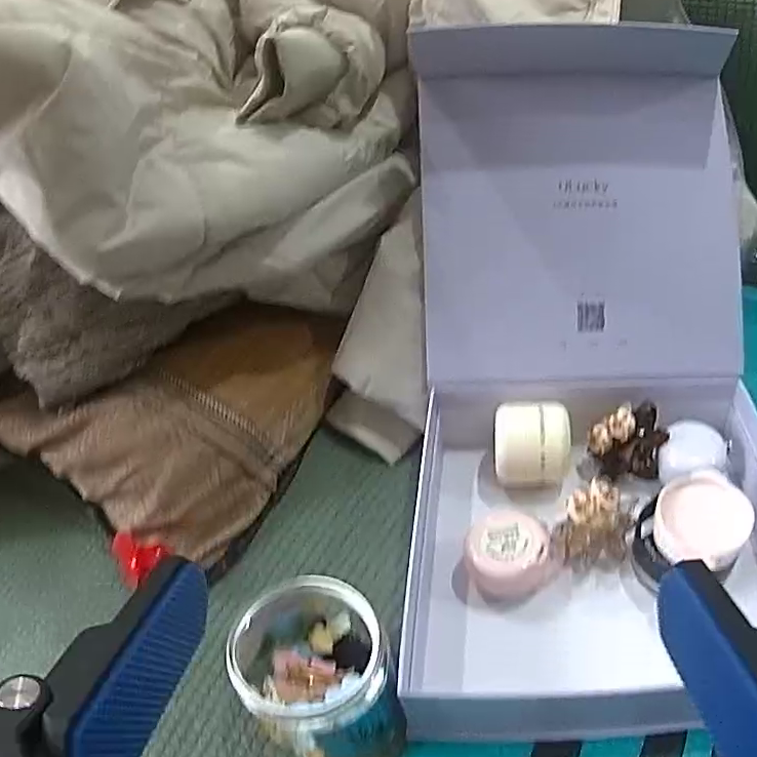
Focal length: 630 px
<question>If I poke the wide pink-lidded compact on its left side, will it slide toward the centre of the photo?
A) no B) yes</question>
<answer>A</answer>
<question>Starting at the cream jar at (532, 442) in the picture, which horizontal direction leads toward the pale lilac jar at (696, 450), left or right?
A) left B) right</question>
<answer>B</answer>
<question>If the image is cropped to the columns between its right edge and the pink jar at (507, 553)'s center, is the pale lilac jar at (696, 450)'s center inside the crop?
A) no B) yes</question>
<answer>B</answer>
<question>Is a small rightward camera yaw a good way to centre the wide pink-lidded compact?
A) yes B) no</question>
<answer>A</answer>
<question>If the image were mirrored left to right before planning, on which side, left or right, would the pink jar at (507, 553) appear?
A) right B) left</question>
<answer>B</answer>
